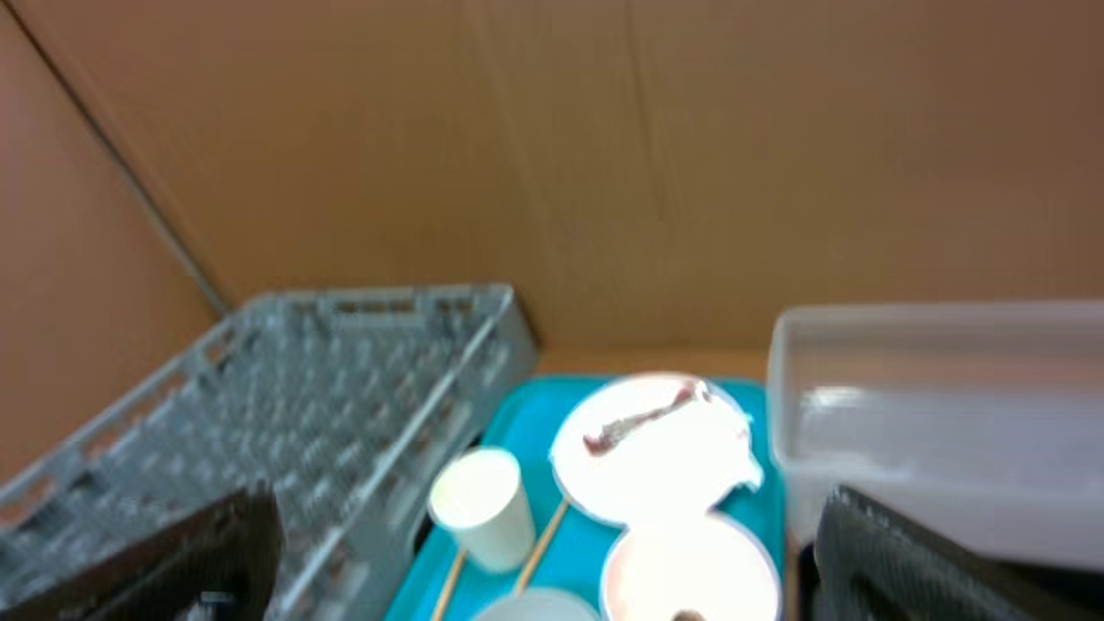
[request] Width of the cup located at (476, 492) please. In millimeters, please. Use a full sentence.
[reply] Width-wise, the cup located at (476, 492) comes in at 72 mm.
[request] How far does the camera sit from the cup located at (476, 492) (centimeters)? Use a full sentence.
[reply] The z-distance from the camera to the cup located at (476, 492) is 46.6 cm.
